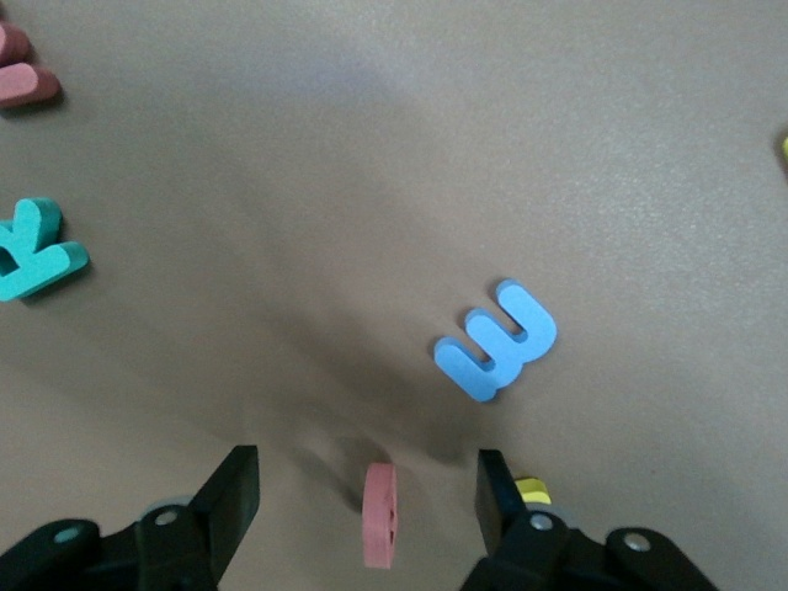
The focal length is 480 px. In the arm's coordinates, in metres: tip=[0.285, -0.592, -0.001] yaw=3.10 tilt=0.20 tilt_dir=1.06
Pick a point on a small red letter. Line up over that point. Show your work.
Small red letter: pixel (378, 515)
Going straight down, the gripper lands at: (367, 481)
Error right in the image ≈ 0.006 m
Error up in the image ≈ 0.000 m
Image right, in the arm's axes = (cos(yaw), sin(yaw)) = (cos(3.10), sin(3.10)) = (-0.999, 0.042)
Image up, in the arm's axes = (-sin(yaw), cos(yaw)) = (-0.042, -0.999)
Move = error right * image right + error up * image up = 0.006 * (-0.999, 0.042) + 0.000 * (-0.042, -0.999) = (-0.006, 0.000) m
Target = tip + move = (0.285, -0.592) + (-0.006, 0.000) = (0.279, -0.592) m
Distance to move = sqrt((-0.006)^2 + 0.000^2) = 0.006 m
Lined up already (within 0.02 m)? 0.006 < 0.02, so yes
